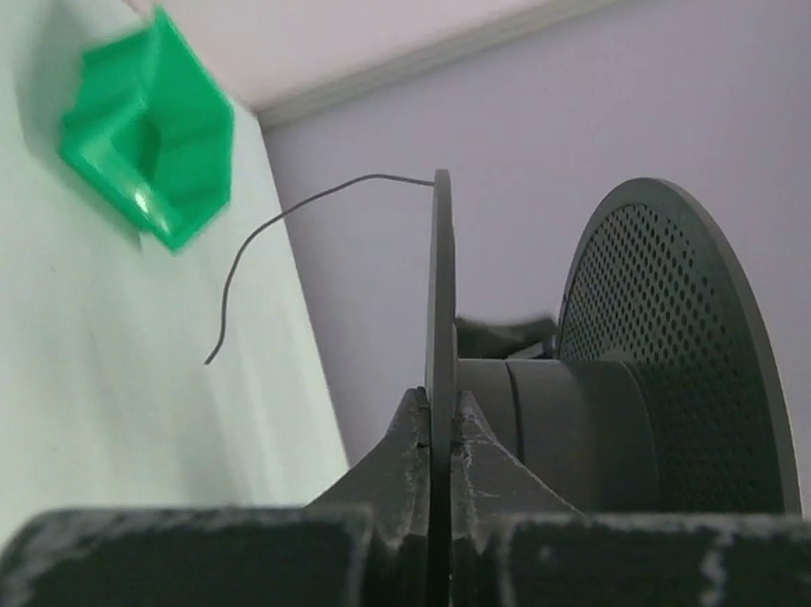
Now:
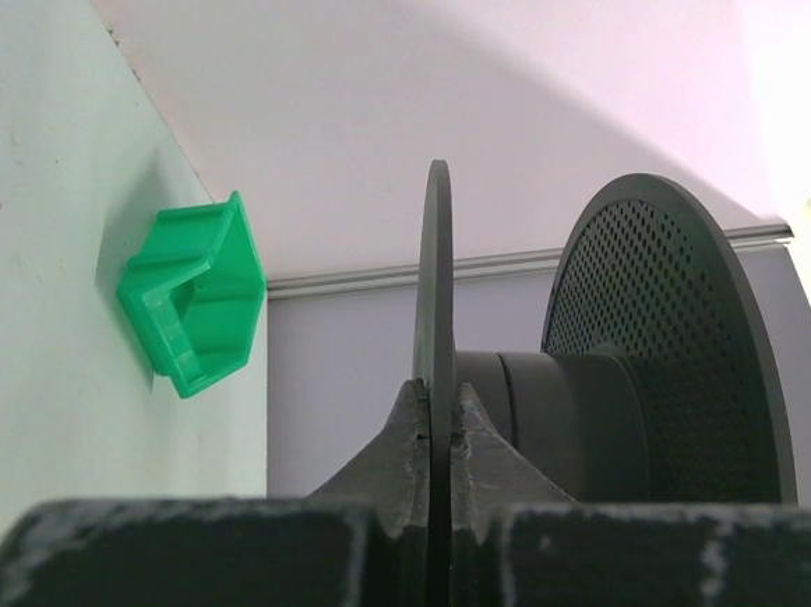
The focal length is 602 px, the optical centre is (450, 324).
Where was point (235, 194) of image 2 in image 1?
[159, 11]
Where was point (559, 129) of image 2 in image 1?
out of view
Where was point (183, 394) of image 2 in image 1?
[173, 249]
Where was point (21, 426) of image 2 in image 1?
out of view
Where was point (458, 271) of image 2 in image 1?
[457, 50]
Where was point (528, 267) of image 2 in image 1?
[535, 27]
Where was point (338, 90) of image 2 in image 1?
out of view
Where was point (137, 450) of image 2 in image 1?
[141, 313]
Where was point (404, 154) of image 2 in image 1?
out of view
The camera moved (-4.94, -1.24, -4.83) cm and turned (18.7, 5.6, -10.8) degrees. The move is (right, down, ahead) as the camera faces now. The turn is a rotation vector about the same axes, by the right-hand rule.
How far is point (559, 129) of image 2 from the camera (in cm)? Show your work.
Match in image 1: out of view, so can't triangulate
Estimated depth ~ 77.9 cm
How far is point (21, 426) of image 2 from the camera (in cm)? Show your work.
Match in image 1: out of view, so can't triangulate
Estimated depth ~ 37.0 cm
